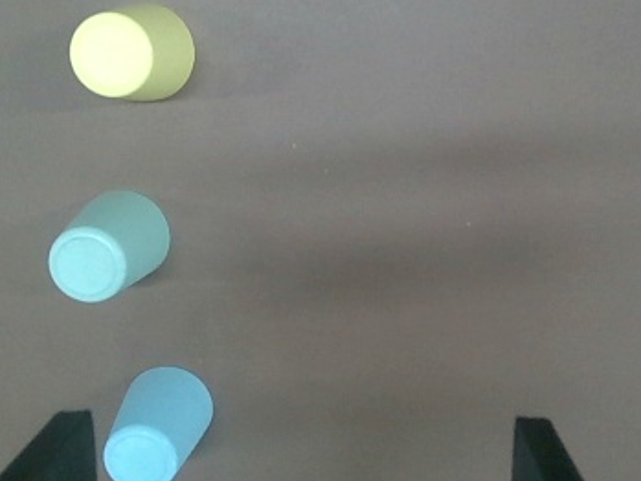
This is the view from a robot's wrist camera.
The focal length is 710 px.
Query: Quick check: fingertips to the yellow cup at (134, 50), along the approach axis, how far? Round it. Say it as you would aloud.
Result: Thirty-three centimetres
Query: how far ahead of the gripper tips is the light blue cup at (114, 243) along its axis
Round it. Say it as you would aloud.
Result: Thirty-four centimetres
Query: For alignment with the yellow cup at (134, 50), would you move the gripper left or right?
Result: Left
Query: The light blue cup at (114, 243) left of the gripper? (Y/N)
Result: Y
Query: Up-down offset from the TCP line to the yellow cup at (134, 50), per the wrist camera? Round it. Say it as you would aloud.
Result: Up: eleven centimetres
